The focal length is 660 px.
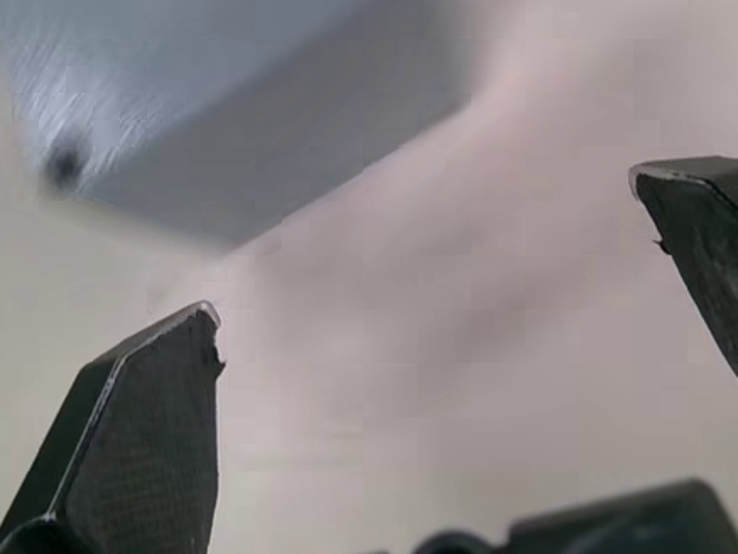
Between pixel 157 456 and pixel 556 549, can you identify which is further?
pixel 157 456

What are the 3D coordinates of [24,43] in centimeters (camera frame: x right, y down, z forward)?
(-5.9, -4.0, 11.0)

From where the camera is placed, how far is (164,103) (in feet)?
0.341

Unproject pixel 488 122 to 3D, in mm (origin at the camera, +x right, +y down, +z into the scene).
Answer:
(27, -35, 149)

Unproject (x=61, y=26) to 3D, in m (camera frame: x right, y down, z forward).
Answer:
(-0.052, -0.043, 0.109)

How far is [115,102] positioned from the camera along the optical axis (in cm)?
10.6

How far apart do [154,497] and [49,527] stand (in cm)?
1.4

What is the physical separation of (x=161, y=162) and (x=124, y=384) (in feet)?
0.151

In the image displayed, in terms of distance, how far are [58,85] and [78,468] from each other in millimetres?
68

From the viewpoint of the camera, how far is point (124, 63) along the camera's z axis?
106mm

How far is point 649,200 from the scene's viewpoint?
0.103m

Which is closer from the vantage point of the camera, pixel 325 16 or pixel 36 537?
pixel 36 537

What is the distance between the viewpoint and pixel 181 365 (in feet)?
0.315

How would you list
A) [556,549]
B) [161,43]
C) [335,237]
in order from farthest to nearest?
[335,237], [161,43], [556,549]

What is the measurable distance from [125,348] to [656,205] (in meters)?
0.080

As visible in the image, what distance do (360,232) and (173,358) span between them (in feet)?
0.222

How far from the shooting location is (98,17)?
0.108 metres

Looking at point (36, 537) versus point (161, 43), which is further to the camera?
point (161, 43)

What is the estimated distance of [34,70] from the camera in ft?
0.358

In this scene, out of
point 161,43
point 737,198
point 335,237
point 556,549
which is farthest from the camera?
point 335,237

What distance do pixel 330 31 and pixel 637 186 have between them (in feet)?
0.180

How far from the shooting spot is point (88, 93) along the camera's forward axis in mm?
107

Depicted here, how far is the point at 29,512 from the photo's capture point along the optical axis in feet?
0.223
